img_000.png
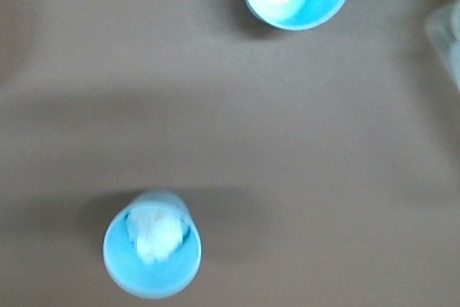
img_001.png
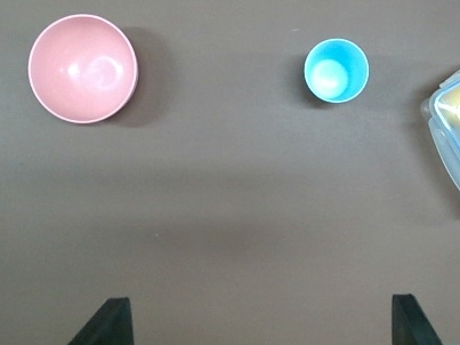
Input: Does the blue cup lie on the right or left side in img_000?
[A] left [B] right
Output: [A]
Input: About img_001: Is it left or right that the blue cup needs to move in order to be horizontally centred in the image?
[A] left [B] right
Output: [A]
